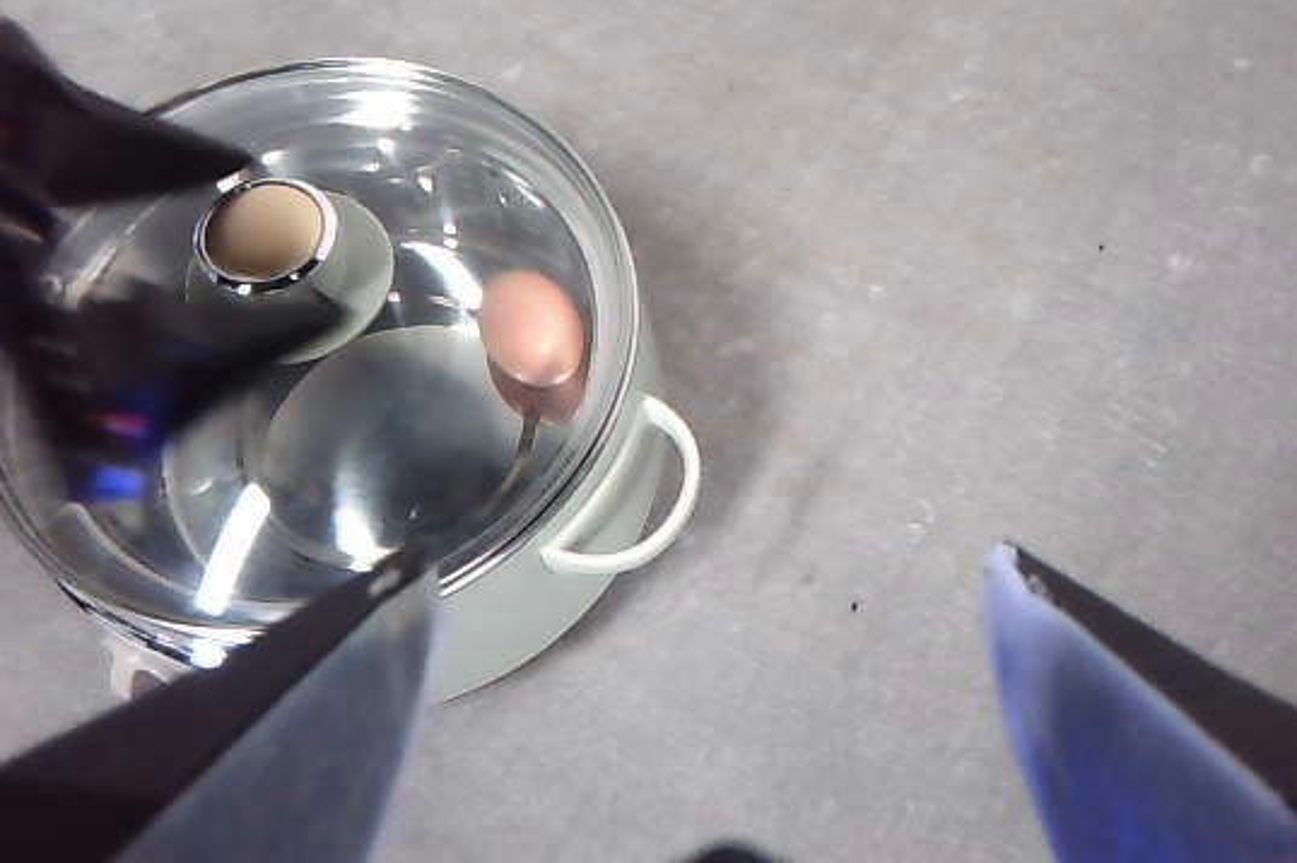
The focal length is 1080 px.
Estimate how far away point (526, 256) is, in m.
0.47
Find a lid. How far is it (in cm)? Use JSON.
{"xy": [439, 420], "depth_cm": 51.3}
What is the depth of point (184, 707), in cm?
8.7
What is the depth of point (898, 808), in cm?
45.1
